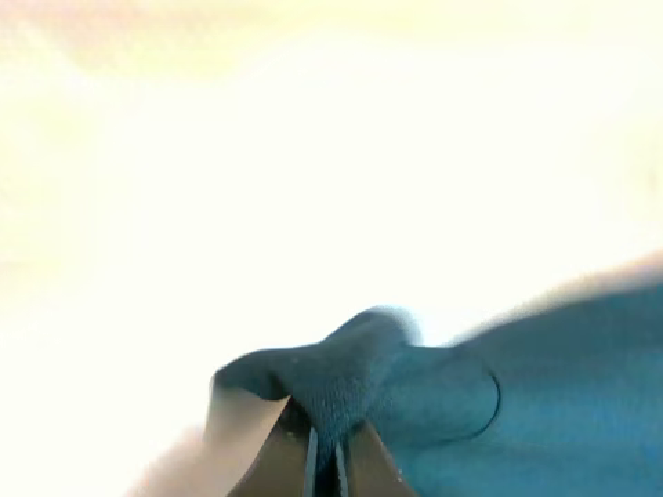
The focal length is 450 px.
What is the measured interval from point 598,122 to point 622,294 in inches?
7.05

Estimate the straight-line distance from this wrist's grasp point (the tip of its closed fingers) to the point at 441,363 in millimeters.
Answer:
242

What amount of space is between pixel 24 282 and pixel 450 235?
301 millimetres

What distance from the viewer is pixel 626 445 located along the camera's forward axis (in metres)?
0.31

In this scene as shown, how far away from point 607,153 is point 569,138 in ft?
0.12

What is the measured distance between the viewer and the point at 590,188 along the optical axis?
0.40 meters

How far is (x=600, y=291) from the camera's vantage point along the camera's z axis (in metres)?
0.36

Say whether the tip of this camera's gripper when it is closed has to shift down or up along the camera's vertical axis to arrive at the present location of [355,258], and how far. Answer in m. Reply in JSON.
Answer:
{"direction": "up", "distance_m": 0.026}

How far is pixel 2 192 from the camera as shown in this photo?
31.2cm

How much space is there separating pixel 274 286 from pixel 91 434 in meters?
0.14

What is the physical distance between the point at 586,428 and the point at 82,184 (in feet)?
1.31

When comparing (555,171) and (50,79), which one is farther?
(555,171)

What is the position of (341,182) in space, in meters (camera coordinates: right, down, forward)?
(0.008, -0.052, 0.359)

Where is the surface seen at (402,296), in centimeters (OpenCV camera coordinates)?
(5.1, 3.4, 32.2)

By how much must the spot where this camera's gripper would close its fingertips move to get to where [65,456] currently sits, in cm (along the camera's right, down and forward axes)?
(-14.6, 8.2, 15.0)

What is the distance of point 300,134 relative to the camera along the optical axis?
1.225 feet

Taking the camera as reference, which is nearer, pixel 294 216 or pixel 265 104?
pixel 294 216

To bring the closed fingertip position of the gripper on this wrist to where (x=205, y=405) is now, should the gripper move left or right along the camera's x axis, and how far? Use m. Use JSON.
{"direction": "left", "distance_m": 0.074}

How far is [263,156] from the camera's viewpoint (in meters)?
0.36

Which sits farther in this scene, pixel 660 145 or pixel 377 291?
pixel 660 145

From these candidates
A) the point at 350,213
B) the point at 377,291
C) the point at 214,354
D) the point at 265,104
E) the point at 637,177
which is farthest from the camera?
the point at 637,177

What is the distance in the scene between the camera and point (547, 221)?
0.37 metres

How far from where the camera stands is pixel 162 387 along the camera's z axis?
26.9 centimetres

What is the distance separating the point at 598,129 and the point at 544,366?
25.0 centimetres

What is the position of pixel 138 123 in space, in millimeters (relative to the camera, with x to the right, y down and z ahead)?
(-153, -99, 354)

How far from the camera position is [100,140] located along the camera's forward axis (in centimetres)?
34.2

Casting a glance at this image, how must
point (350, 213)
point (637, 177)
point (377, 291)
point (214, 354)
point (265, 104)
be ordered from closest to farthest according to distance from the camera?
point (214, 354)
point (377, 291)
point (350, 213)
point (265, 104)
point (637, 177)
